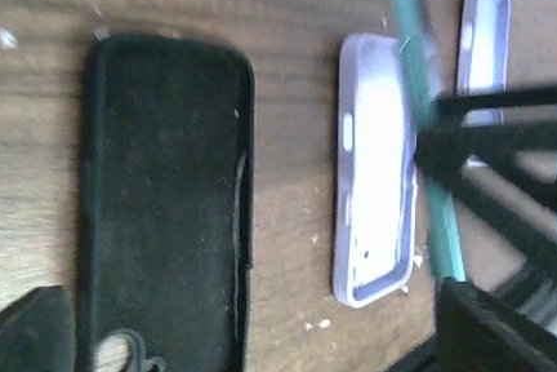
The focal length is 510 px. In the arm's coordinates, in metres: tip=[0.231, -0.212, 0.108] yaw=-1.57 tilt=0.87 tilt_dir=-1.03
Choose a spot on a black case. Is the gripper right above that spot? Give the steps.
Black case: at (165, 160)
Spot straight below the gripper: (39, 233)
Error right in the image ≈ 0.047 m
Error up in the image ≈ 0.021 m
Image right, in the arm's axes = (cos(yaw), sin(yaw)) = (cos(-1.57), sin(-1.57)) = (0.001, -1.000)
Image up, in the arm's axes = (-sin(yaw), cos(yaw)) = (1.000, 0.001)
Move = error right × image right + error up × image up = 0.047 × (0.001, -1.000) + 0.021 × (1.000, 0.001) = (0.021, -0.047) m
Goal = tip + move = (0.231, -0.212) + (0.021, -0.047) = (0.252, -0.259) m
Distance to move = √(0.021² + (-0.047)²) = 0.051 m
Lined up (within 0.02 m)? 0.051 ≥ 0.02, so no
